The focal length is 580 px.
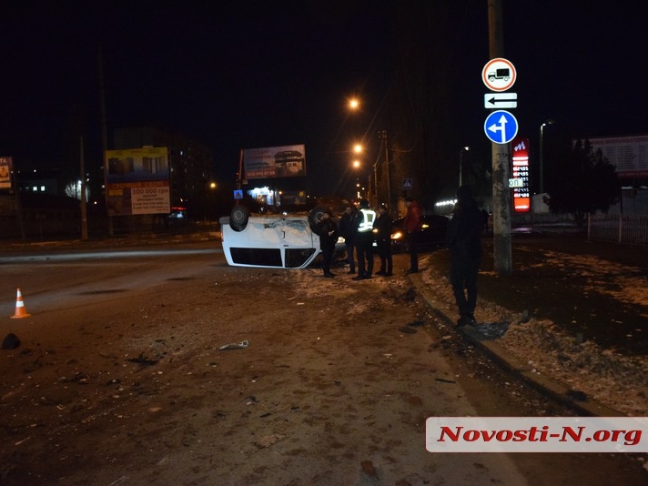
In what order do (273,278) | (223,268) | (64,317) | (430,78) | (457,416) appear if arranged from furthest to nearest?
(430,78) > (223,268) > (273,278) > (64,317) > (457,416)

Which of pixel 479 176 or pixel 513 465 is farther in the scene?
pixel 479 176

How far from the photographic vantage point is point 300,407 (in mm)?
5172

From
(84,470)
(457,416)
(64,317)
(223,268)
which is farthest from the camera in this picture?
(223,268)

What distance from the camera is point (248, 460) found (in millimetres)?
4098

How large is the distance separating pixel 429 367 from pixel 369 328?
2129mm

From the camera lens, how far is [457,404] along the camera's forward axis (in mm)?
5188

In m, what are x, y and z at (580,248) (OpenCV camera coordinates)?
(8.04, 0.19, 18.28)

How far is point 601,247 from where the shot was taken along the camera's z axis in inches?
741

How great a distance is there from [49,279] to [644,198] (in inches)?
1462

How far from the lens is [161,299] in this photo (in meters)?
11.6

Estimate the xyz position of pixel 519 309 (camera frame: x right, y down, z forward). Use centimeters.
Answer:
(276, 95, 822)

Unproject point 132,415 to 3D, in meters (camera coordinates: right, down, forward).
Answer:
(-1.71, 1.54, 5.10)

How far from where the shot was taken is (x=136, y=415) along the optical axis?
5.09m

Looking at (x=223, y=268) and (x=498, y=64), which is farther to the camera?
(x=223, y=268)

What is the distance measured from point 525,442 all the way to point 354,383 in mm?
1862

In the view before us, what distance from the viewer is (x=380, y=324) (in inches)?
345

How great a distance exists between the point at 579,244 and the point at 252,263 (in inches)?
474

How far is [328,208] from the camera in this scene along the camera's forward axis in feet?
47.3

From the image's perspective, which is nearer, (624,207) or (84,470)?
(84,470)

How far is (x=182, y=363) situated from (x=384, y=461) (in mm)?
3449

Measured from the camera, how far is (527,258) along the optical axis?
15.0 meters

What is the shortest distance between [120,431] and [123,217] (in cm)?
7176
